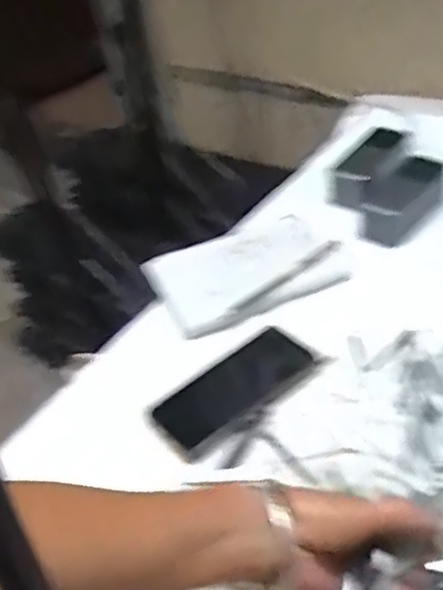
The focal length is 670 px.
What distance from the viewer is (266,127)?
5.014ft

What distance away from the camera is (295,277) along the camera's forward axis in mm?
728

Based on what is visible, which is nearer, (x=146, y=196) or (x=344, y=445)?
(x=344, y=445)

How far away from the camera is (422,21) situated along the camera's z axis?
101.3 centimetres

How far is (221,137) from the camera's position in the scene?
1551mm

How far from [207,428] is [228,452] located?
0.031 meters

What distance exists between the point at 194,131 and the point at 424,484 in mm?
1127

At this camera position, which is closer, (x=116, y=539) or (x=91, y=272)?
(x=116, y=539)

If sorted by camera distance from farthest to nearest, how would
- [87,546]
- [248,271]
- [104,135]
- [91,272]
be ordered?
[104,135] > [91,272] > [248,271] > [87,546]

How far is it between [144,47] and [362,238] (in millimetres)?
606

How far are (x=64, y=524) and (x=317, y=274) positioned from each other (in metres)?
0.447

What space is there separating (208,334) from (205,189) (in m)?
0.664

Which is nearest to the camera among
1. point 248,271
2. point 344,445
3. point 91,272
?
point 344,445

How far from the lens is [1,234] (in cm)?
138.8

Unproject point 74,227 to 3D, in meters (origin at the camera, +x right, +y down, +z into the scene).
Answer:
(-0.251, -0.116, 1.162)

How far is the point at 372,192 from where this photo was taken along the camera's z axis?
81.0 cm

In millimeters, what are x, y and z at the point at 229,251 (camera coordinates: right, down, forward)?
(9, -50, 765)

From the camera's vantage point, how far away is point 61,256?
1291mm

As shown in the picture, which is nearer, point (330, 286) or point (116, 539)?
point (116, 539)

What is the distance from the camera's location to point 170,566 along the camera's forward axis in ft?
1.277

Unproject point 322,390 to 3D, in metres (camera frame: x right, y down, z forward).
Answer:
(0.094, 0.089, 0.628)

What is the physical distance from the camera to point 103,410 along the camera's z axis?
0.634 meters

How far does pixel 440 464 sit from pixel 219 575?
236 mm
